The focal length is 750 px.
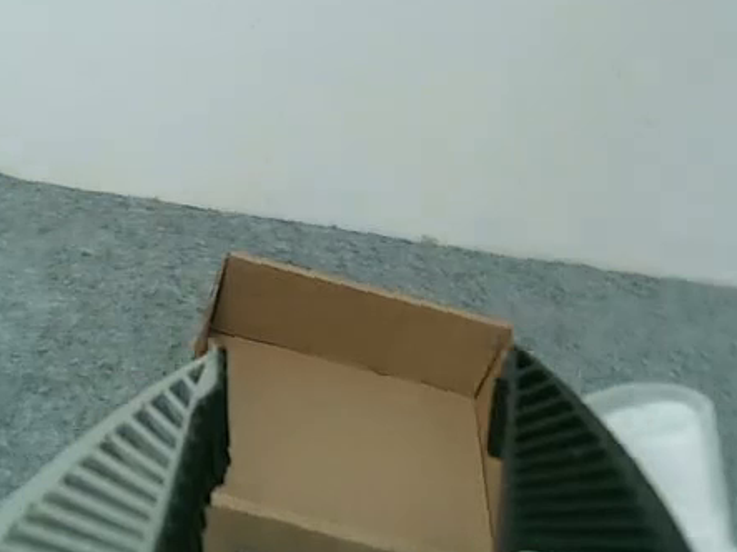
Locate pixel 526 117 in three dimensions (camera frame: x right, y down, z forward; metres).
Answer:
(0.106, -0.107, 0.511)

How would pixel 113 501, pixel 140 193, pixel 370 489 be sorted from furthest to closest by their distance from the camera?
pixel 140 193 → pixel 370 489 → pixel 113 501

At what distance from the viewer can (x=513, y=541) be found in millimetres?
82

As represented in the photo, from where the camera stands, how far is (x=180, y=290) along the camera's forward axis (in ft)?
1.416

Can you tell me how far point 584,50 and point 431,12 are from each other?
0.105 m

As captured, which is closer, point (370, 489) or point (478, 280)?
point (370, 489)

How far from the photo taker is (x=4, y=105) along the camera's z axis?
448 mm

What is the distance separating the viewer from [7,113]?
0.452 m

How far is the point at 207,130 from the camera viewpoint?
0.480m

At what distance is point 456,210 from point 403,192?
0.044 m

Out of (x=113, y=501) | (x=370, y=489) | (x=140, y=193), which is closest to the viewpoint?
(x=113, y=501)

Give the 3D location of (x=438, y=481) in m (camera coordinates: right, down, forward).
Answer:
(0.033, 0.099, 0.371)

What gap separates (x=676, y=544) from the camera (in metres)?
0.081

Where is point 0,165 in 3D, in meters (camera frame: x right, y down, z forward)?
(-0.239, -0.072, 0.471)

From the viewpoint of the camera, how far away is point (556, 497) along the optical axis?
8.9cm

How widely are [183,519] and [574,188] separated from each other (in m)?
0.499

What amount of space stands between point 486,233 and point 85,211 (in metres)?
0.287

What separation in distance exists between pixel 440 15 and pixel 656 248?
26.7 cm

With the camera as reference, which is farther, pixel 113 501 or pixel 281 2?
pixel 281 2

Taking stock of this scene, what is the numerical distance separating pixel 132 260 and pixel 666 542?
40.2 centimetres

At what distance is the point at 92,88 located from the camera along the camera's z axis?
45.1 cm

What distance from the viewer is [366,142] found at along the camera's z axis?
0.504m

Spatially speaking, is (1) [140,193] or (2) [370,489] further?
(1) [140,193]
